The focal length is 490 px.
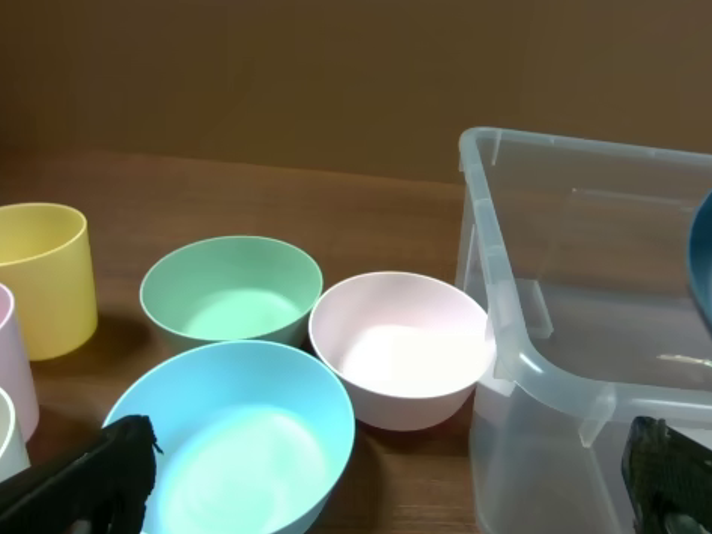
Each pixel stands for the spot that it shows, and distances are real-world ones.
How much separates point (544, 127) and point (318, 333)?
398 mm

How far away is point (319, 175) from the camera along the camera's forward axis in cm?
60.9

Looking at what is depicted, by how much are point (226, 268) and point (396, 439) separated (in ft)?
0.665

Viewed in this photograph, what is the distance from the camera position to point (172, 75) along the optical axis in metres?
0.575

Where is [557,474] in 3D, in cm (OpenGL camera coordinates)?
(8.2, -8.5, -19.3)

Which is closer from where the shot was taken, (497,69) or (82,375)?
(82,375)

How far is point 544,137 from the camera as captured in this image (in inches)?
14.21

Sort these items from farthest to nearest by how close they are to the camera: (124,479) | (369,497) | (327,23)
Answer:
(327,23) > (369,497) > (124,479)

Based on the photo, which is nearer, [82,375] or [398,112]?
[82,375]

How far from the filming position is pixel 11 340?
0.252 metres

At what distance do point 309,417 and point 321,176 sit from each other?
0.374 m

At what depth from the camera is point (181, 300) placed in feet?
1.287

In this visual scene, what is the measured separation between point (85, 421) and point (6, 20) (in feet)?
1.636

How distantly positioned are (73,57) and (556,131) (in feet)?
1.850

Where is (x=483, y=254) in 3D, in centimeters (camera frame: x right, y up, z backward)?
(5.8, 0.5, -21.8)

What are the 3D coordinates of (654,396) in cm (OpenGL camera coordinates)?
(9.7, -4.2, -15.2)

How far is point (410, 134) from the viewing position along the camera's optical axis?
58.5cm

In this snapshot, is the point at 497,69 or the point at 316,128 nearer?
the point at 497,69

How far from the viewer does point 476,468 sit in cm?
27.0

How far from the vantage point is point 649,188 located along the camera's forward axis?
0.365 m

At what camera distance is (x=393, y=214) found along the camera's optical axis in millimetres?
537

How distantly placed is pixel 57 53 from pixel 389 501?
1.960 ft

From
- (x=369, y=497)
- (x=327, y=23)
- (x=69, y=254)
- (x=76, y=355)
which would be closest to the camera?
(x=369, y=497)
